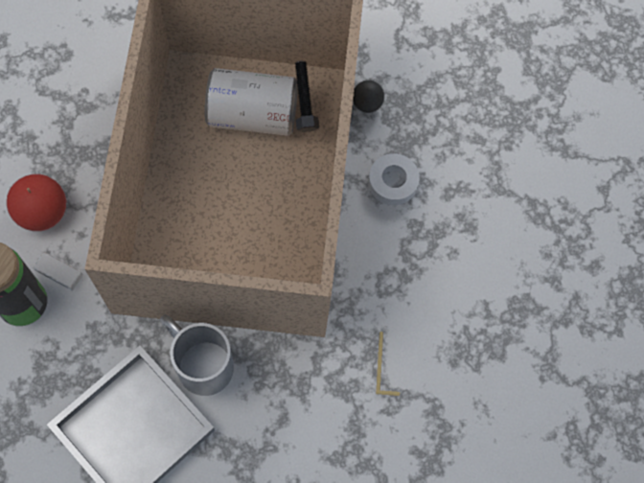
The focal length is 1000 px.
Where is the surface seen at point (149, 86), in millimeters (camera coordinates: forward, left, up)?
(1218, 211, 189)

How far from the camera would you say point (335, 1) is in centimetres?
118.2

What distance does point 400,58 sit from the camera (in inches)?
52.80

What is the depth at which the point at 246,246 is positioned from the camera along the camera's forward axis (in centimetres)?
123.9

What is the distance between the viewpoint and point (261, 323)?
1175mm

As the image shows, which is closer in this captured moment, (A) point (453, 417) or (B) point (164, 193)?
(A) point (453, 417)

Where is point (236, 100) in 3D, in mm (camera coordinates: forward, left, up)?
(1230, 106, 174)

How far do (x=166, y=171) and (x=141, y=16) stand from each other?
206mm

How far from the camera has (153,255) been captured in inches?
48.45

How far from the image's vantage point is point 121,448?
1.15 metres

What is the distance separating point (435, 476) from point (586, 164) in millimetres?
455

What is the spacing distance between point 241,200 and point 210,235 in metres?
0.06

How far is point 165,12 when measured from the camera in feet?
4.09

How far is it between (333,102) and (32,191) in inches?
15.77

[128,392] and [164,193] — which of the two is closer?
[128,392]

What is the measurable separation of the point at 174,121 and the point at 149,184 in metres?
0.09

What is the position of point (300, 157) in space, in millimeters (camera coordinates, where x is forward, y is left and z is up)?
(1283, 28, 108)

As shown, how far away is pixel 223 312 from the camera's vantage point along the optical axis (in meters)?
1.15

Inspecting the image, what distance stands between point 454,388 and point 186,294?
0.34m

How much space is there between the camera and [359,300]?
1223mm
